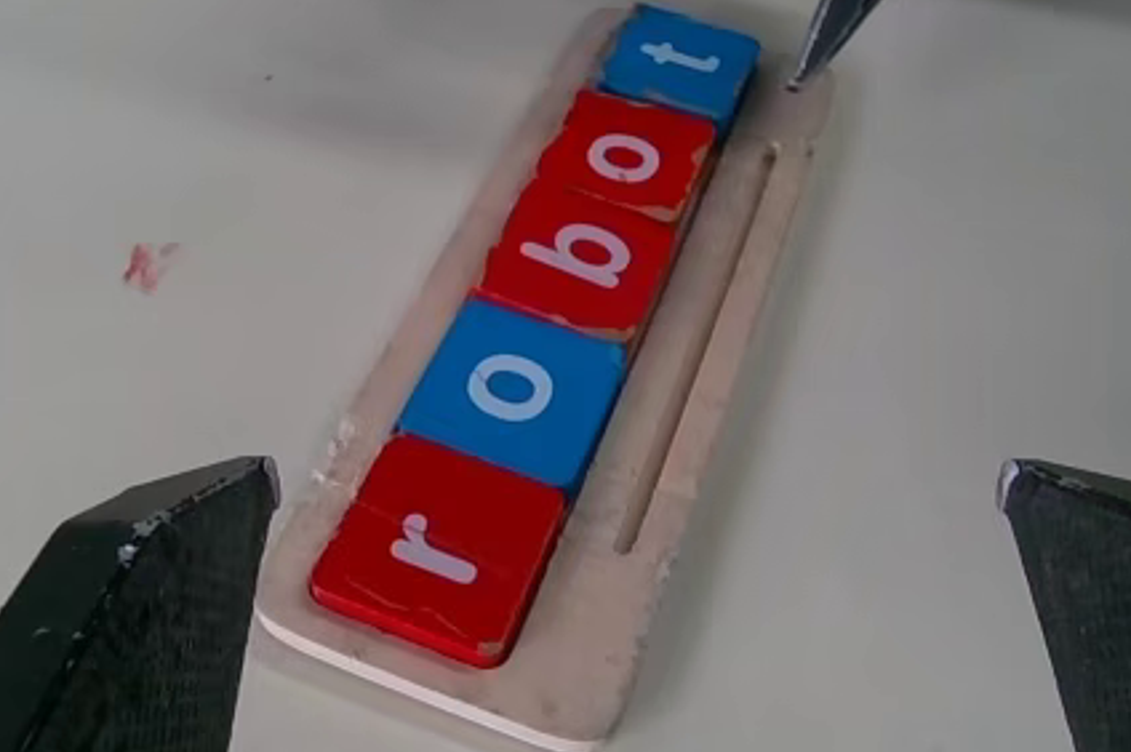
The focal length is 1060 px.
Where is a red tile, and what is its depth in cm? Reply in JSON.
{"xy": [438, 553], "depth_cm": 16.2}
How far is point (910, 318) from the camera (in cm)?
20.6
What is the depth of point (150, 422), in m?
0.179
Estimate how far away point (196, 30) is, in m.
0.232
